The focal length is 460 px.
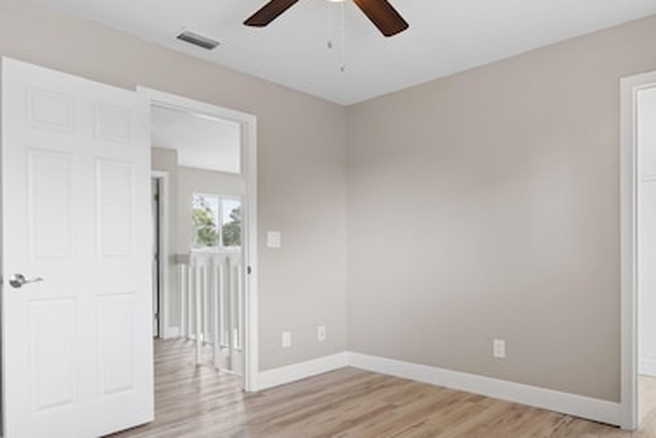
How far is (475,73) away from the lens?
3686 millimetres

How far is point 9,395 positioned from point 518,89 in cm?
377

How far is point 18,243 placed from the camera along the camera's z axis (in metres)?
2.46

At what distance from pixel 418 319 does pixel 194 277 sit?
266 centimetres

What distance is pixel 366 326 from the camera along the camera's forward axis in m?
4.31

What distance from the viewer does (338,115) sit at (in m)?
4.58

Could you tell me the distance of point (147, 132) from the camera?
10.1 feet

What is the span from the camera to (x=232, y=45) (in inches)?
128

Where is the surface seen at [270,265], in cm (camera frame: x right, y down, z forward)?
(-48, 40, 386)

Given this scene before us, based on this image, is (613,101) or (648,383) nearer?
(613,101)

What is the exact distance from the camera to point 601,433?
108 inches

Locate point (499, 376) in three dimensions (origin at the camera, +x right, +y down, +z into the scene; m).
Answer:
(1.29, 1.20, 3.42)

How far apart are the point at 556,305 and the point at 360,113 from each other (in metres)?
2.46

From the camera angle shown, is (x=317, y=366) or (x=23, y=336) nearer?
(x=23, y=336)

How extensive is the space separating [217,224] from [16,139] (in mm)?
5928

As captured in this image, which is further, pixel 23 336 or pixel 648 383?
pixel 648 383

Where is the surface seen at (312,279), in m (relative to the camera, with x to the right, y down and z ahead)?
(-0.14, 0.57, 4.20)

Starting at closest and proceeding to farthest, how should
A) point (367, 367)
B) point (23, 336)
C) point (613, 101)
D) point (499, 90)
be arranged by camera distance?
point (23, 336) < point (613, 101) < point (499, 90) < point (367, 367)

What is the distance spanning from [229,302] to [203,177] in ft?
12.8

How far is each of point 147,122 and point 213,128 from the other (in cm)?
231

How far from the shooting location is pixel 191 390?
3.70 meters

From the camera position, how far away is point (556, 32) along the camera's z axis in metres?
3.09

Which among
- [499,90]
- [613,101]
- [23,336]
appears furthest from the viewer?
[499,90]
